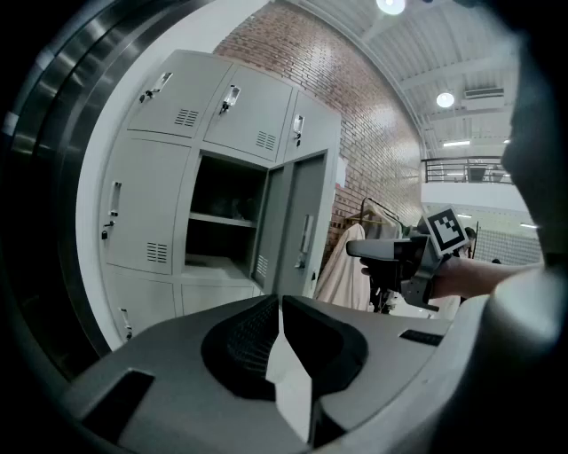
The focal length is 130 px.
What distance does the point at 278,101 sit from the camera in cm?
44.9

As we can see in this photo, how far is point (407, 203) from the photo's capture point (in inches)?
88.92

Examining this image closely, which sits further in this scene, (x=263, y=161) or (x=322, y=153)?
(x=263, y=161)

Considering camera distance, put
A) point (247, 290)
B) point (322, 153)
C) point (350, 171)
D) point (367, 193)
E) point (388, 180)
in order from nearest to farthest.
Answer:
point (322, 153) → point (247, 290) → point (350, 171) → point (367, 193) → point (388, 180)

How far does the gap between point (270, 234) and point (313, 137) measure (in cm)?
47.9

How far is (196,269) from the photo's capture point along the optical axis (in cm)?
43.5

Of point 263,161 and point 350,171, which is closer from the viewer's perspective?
point 263,161

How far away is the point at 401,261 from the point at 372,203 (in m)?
1.253

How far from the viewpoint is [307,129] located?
0.524 m

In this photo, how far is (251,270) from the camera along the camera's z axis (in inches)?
18.77

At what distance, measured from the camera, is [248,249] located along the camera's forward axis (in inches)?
22.01

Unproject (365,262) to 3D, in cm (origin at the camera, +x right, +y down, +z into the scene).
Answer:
(15.4, 7.1, 22.8)

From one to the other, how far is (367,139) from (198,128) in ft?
6.480

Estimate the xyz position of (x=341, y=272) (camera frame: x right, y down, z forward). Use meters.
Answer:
(0.472, 0.396, 1.027)

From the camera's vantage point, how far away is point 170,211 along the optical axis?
0.338 m

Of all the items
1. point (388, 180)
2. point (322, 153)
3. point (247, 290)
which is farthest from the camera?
point (388, 180)

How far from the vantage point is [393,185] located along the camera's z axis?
1859 millimetres

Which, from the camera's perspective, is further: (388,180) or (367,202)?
(388,180)

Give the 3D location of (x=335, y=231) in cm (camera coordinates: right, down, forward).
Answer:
(52.8, 7.2, 134.0)

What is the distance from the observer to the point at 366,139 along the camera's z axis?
1440mm

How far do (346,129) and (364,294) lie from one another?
5.559 feet

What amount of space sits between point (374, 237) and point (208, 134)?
1.471 metres

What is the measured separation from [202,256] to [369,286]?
1.214m
